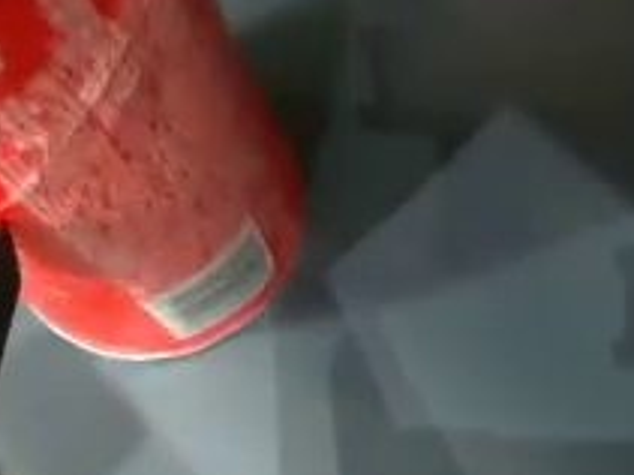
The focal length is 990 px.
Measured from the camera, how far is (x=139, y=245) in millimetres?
171

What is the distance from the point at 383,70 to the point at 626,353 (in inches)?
3.64

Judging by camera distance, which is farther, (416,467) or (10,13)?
(416,467)

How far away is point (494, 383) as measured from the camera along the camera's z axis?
22.1 cm

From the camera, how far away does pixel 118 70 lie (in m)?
0.13

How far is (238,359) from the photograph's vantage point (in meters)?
0.23

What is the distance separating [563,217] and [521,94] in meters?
0.03

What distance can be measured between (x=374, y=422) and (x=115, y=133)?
4.21 inches

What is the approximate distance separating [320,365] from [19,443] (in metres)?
0.07

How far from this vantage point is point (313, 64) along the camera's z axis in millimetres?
255

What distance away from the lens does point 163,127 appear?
14.9cm

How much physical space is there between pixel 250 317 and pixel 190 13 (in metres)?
0.10

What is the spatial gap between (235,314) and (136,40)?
10.2cm

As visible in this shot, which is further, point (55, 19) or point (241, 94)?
point (241, 94)

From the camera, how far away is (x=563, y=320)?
8.82 inches

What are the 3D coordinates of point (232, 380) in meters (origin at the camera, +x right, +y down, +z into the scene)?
(-0.020, 0.033, 0.229)

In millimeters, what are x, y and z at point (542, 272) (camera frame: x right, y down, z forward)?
(53, 8, 229)

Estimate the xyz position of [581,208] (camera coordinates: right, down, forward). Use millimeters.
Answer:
(63, -7, 233)

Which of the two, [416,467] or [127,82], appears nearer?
[127,82]

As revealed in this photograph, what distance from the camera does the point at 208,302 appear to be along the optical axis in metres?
0.21

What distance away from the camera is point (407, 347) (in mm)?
226
